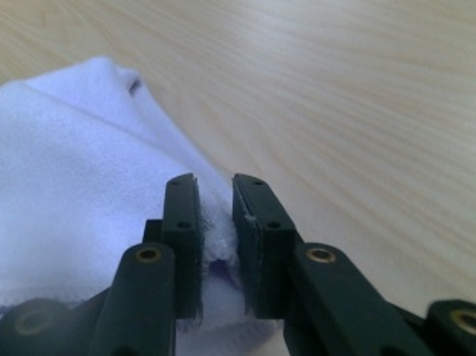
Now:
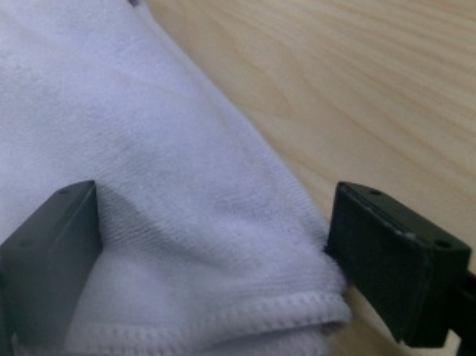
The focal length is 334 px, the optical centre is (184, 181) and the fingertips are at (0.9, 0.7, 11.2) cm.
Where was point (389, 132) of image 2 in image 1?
[335, 194]
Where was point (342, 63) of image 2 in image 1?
[300, 139]
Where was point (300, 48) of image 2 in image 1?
[269, 126]
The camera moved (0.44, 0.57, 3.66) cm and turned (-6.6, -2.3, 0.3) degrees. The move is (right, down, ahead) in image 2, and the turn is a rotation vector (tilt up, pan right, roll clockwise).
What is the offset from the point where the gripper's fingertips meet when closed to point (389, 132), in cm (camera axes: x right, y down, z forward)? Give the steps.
In image 1: (335, 194)
Lens distortion: small
With the camera's turn undone = (335, 194) rotated by (6.6, 2.3, -0.3) degrees = (352, 154)
Shift in x = 352 - 389 = -37 px
Pixels from centre = 352 - 184 = 168 px
Depth = (focal length × move right - pixels from centre × move ahead) / shift = (334 × 0.44 - 168 × 3.66) / (-37) = (146.96 - 614.88) / (-37) = -467.92 / (-37) = 12.6 cm
Right of the camera = (x - centre x) × depth / focal length = (389 - 184) × 12.6 / 334 = 7.7 cm
Down from the camera = (y - centre y) × depth / focal length = (132 - 181) × 12.6 / 334 = -1.8 cm
Offset = (right, down, depth) - fingertips = (7.7, -1.8, 12.6) - (0.9, 0.7, 11.2) = (6.8, -2.5, 1.4) cm
Between the fingers? no
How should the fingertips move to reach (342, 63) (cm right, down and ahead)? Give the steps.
In image 1: (300, 139)
Lens distortion: small
With the camera's turn undone = (300, 139) rotated by (6.6, 2.3, -0.3) degrees = (318, 98)
Shift in y = 98 - 63 = 35 px
Pixels from centre = 98 - 181 = -83 px
Depth = (focal length × move down - pixels from centre × move ahead) / shift = (334 × 0.57 - (-83) × 3.66) / 35 = (190.38 - (-303.78)) / 35 = 494.16 / 35 = 14.1 cm
Right of the camera = (x - centre x) × depth / focal length = (342 - 184) × 14.1 / 334 = 6.7 cm
Down from the camera = (y - centre y) × depth / focal length = (63 - 181) × 14.1 / 334 = -5.0 cm
Offset = (right, down, depth) - fingertips = (6.7, -5.0, 14.1) - (0.9, 0.7, 11.2) = (5.8, -5.7, 2.9) cm
Between the fingers? no
